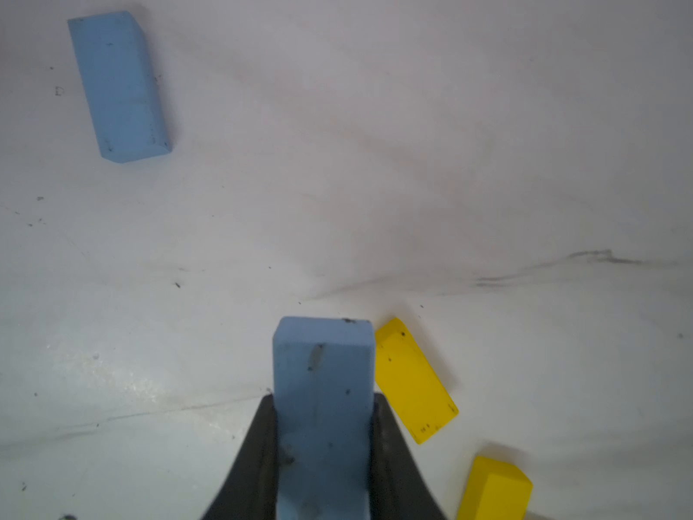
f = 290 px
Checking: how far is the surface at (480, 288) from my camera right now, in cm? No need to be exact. 19 cm.
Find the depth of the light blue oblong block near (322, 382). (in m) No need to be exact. 0.08 m.
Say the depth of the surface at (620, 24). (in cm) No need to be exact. 20 cm.
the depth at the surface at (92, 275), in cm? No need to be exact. 14 cm.
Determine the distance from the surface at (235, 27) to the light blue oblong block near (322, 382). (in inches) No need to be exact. 7 in.
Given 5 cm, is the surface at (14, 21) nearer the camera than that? No.
